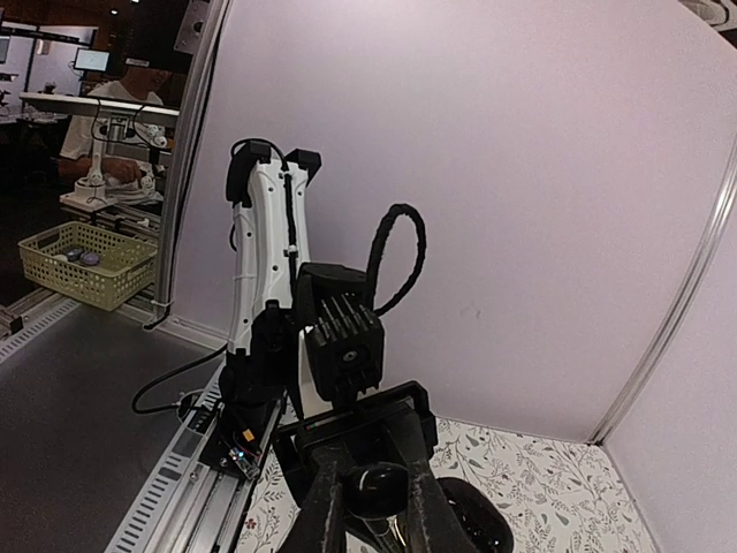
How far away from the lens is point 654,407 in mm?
653

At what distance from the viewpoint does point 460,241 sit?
66.3cm

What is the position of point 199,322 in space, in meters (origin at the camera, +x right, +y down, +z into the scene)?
(-0.340, 0.096, 0.733)

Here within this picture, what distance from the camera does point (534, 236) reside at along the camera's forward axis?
0.65m

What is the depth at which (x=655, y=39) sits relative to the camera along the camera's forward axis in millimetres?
503

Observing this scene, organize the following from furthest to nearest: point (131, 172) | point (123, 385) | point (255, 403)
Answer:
1. point (131, 172)
2. point (123, 385)
3. point (255, 403)

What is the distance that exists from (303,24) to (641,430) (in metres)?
1.03

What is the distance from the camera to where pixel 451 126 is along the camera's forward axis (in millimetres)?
596

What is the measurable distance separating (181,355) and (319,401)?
1.709 feet

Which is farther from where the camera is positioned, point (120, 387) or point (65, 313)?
point (65, 313)

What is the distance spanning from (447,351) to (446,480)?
0.59 meters

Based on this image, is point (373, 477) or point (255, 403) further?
point (255, 403)

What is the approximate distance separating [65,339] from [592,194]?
97.7 cm

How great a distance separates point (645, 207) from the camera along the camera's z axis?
2.017ft

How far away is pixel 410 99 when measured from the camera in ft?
1.92

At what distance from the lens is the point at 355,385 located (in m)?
0.20

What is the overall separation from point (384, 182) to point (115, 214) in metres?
0.91

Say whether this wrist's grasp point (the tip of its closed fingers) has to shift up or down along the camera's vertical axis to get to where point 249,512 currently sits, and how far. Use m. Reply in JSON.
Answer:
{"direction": "down", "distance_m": 0.244}

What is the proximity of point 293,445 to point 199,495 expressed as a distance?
12.12 inches

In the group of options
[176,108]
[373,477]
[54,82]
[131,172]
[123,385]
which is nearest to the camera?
[373,477]

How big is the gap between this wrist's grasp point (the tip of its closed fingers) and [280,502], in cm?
44.1

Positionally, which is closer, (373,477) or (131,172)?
(373,477)

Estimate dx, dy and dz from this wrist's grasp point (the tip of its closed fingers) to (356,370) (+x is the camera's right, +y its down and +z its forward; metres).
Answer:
(-0.008, -0.005, 0.094)

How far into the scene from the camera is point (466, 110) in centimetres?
58.5

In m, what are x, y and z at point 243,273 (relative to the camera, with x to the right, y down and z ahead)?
(-0.156, 0.000, 0.469)

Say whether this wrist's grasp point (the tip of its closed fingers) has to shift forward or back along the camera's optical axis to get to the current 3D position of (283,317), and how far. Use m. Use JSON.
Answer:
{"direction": "forward", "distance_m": 0.257}

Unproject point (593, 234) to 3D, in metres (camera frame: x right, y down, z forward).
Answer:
(0.411, -0.073, 0.641)
